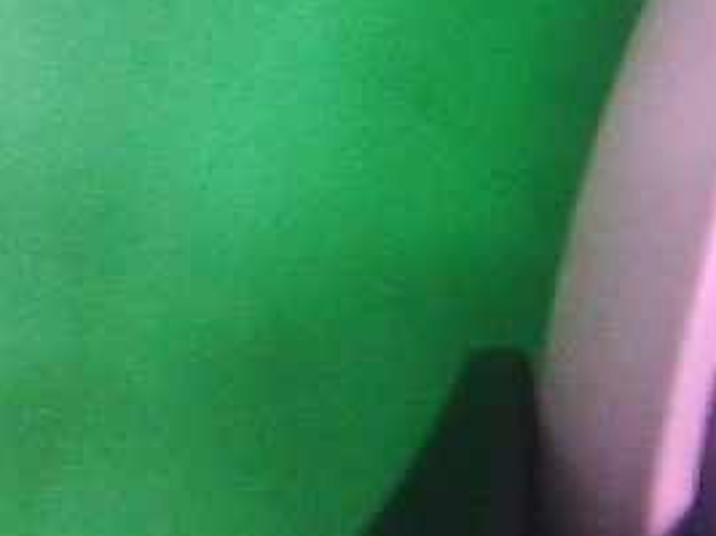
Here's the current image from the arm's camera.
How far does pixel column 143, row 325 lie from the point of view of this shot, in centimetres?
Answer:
18.2 centimetres.
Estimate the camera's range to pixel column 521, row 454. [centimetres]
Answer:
9.8 centimetres.
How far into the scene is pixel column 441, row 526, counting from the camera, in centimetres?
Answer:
8.8 centimetres.
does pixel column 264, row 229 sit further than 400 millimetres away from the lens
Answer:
No.
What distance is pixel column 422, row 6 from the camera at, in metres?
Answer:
0.184 metres.
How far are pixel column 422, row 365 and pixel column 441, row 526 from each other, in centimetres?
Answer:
11.6 centimetres.
